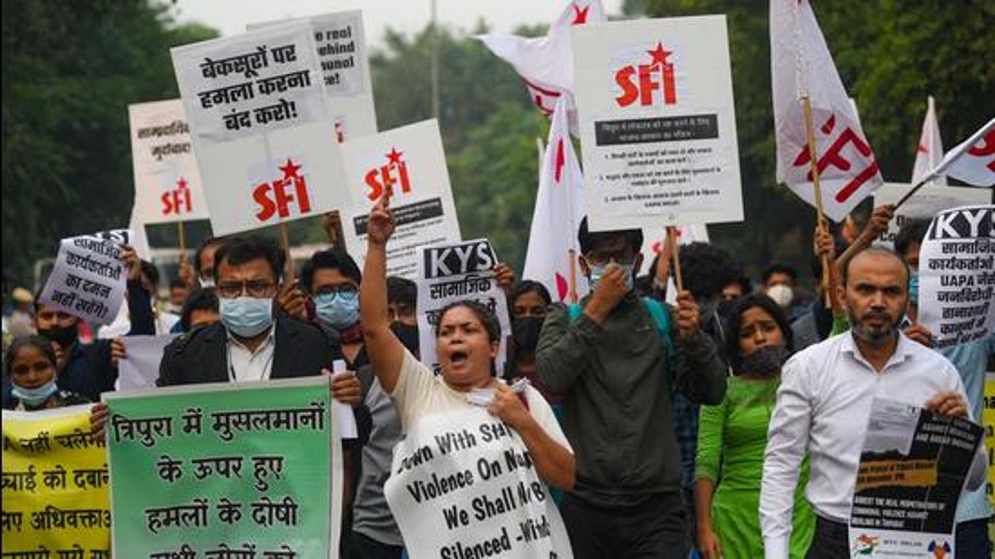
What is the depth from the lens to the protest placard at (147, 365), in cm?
1050.8
